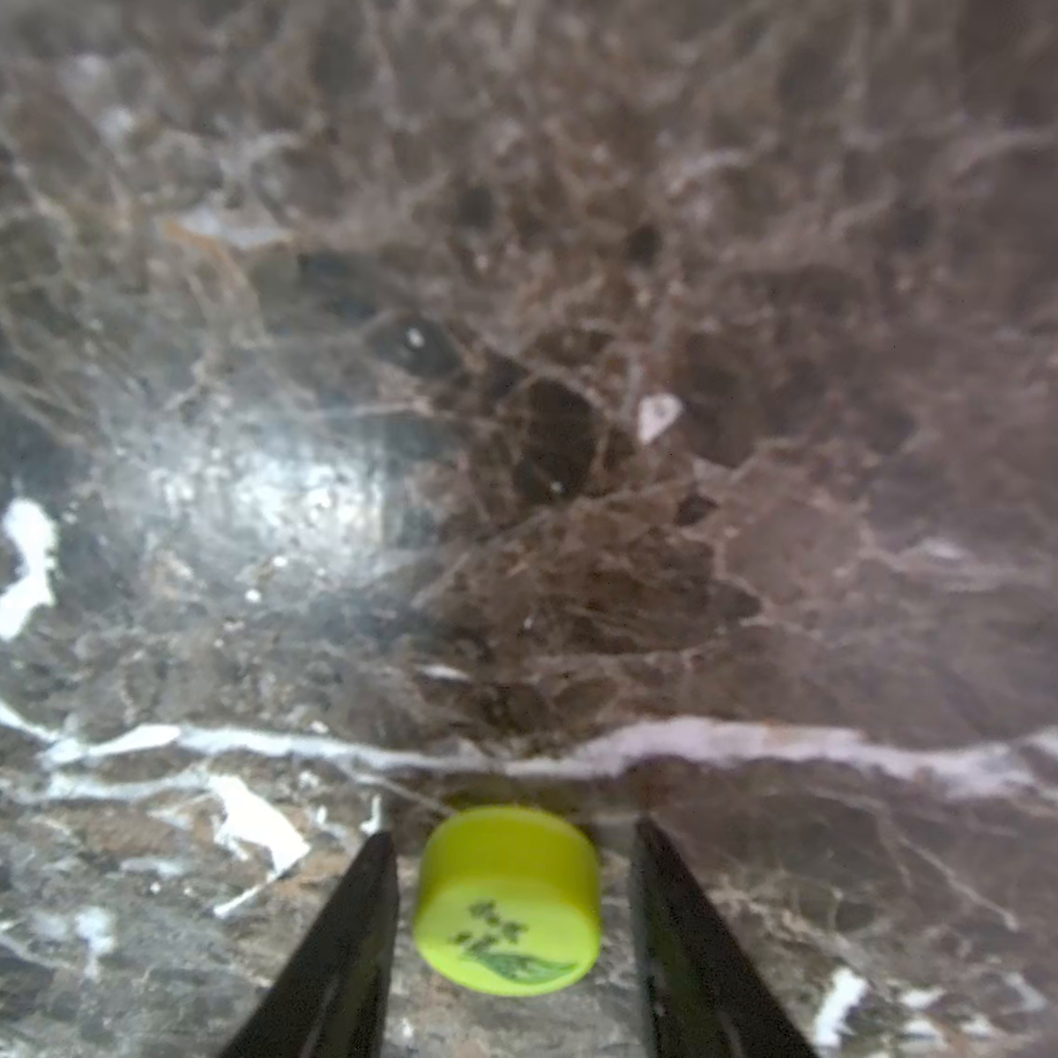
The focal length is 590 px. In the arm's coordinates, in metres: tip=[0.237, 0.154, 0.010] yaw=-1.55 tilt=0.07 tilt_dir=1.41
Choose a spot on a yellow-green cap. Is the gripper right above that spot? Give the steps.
Yellow-green cap: at (508, 887)
Spot straight below the gripper: (514, 868)
Error right in the image ≈ 0.000 m
Error up in the image ≈ 0.006 m, after correcting for the viewing angle (in raw pixels, the point is below the landing spot)
Image right, in the arm's axes = (cos(yaw), sin(yaw)) = (cos(-1.55), sin(-1.55)) = (0.021, -1.000)
Image up, in the arm's axes = (-sin(yaw), cos(yaw)) = (1.000, 0.021)
Move = error right · image right + error up · image up = 0.000 · (0.021, -1.000) + 0.006 · (1.000, 0.021) = (0.006, 0.000) m
Goal = tip + move = (0.237, 0.154) + (0.006, 0.000) = (0.243, 0.154) m
Length of the move = √(0.006² + 0.000²) = 0.006 m
Lined up (within 0.02 m)? 0.006 < 0.02, so yes
